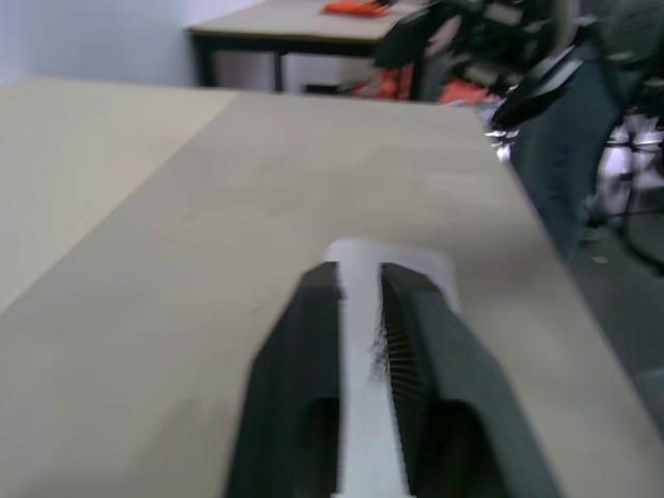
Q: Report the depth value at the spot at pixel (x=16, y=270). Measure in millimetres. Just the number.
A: 286
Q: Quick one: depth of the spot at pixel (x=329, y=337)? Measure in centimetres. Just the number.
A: 6.8
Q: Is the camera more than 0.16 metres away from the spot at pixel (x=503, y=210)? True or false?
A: true
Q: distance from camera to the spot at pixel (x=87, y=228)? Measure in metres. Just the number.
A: 0.332
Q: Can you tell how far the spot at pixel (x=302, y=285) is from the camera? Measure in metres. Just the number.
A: 0.080
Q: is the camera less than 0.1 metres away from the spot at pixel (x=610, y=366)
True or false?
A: false
